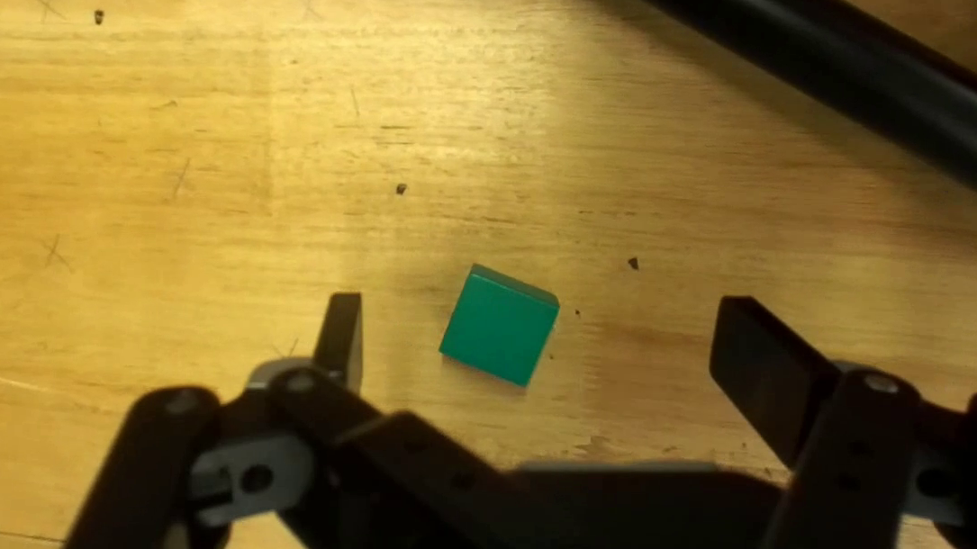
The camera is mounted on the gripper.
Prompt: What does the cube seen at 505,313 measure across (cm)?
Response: 3.3 centimetres

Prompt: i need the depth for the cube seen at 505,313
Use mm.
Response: 224 millimetres

